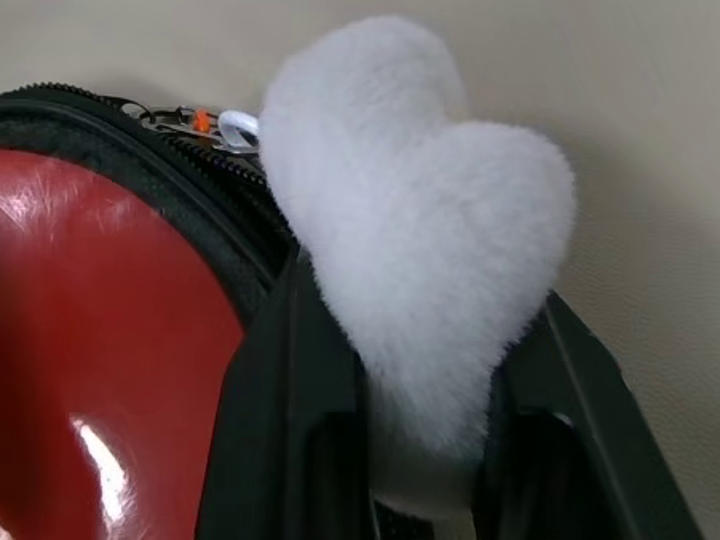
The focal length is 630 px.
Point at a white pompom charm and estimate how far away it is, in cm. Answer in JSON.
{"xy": [414, 190], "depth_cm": 6.1}
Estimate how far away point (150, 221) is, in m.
0.116
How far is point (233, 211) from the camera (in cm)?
11.1
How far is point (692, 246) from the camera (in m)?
0.114
